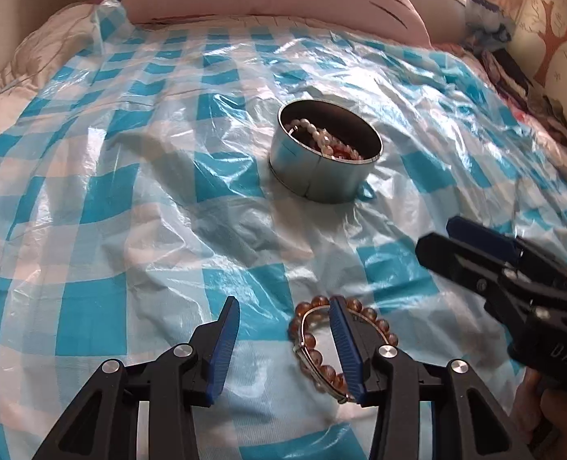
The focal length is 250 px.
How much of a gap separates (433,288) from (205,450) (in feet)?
0.61

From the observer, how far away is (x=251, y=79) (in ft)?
1.01

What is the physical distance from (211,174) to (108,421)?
0.594 feet

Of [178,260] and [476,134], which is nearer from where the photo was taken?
[178,260]

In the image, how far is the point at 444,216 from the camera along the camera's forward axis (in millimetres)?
227

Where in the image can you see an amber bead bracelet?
[328, 373]

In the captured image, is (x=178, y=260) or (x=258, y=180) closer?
(x=178, y=260)

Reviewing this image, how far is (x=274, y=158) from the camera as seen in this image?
0.704 feet

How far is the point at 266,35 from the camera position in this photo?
524 millimetres

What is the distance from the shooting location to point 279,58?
418 mm

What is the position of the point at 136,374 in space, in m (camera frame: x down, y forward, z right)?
(0.050, 0.065, -0.051)

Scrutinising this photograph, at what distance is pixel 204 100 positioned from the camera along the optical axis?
0.26 m

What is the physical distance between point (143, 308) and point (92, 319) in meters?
0.04

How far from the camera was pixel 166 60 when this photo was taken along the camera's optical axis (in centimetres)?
38.3

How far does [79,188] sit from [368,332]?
0.25 m

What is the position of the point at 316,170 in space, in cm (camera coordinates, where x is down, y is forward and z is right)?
(-4.7, 19.1, 2.6)

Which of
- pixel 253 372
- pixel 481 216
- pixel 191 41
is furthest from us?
pixel 191 41

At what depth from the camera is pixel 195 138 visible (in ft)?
0.71
